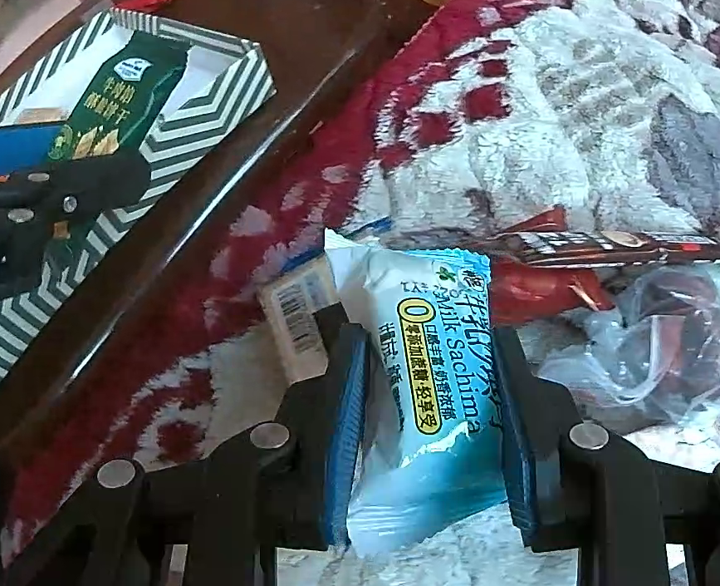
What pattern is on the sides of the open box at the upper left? Dark and white zigzag stripes
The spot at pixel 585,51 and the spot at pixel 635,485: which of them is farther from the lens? the spot at pixel 585,51
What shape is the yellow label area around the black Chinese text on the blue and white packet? A long rounded rectangle
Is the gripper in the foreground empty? No, it isn't.
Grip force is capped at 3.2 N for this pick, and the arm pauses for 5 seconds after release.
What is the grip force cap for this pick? The grip force is capped at 3.2 N.
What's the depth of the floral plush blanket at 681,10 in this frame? 27.8 centimetres
